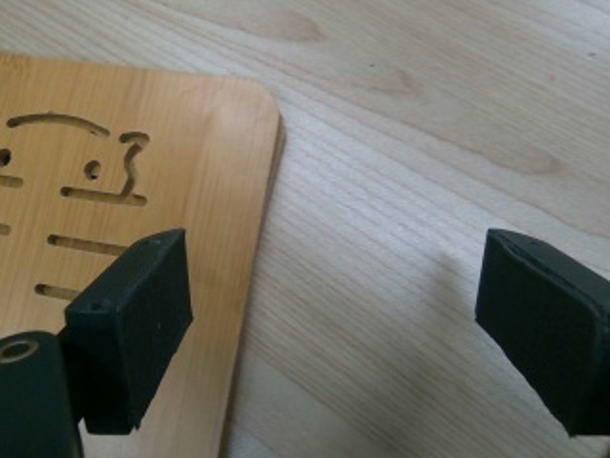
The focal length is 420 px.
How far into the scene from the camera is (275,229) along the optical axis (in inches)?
4.94

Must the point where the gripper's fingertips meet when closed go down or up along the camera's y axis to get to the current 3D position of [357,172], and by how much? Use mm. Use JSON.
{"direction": "up", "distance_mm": 26}

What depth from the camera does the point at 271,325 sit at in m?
0.120

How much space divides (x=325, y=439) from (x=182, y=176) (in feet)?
0.281

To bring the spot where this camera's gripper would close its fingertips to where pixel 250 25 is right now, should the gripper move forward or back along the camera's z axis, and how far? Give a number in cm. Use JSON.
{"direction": "forward", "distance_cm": 2.6}

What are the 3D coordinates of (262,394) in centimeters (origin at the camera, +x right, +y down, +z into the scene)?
(-1.2, 4.7, 11.7)

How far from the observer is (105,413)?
67 mm

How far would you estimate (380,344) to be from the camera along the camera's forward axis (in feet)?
0.384

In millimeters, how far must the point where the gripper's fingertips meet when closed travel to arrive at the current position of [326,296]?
14

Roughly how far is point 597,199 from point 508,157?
0.089 ft

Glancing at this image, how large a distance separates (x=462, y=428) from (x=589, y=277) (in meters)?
0.062

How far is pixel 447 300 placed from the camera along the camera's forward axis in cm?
11.8

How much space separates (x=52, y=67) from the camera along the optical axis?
0.132 metres

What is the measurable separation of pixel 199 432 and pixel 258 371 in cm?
2.2

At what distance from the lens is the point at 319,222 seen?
125 mm

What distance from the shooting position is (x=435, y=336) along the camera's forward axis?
0.116m

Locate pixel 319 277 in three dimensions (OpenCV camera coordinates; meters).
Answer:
(0.004, 0.014, 0.122)

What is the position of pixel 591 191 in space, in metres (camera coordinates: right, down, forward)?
(0.083, -0.011, 0.119)

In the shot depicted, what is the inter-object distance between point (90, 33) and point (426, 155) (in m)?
0.122

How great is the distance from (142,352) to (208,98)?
0.085m

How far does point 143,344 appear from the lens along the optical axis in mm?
71

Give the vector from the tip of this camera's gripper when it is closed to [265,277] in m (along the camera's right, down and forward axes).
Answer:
(-0.019, 0.006, 0.011)
